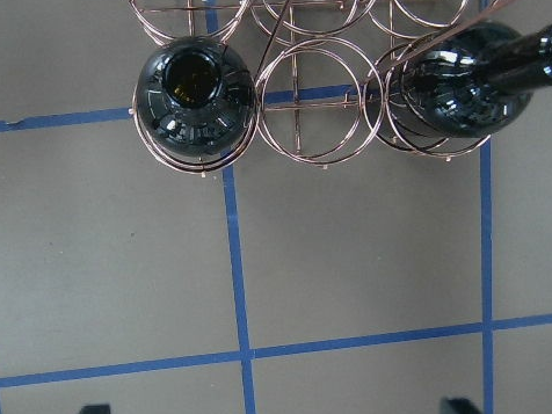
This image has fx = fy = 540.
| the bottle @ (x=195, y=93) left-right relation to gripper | Left |
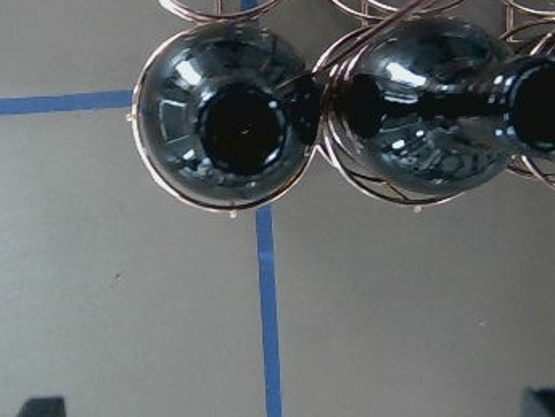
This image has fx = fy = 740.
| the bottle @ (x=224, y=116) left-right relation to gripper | Left |
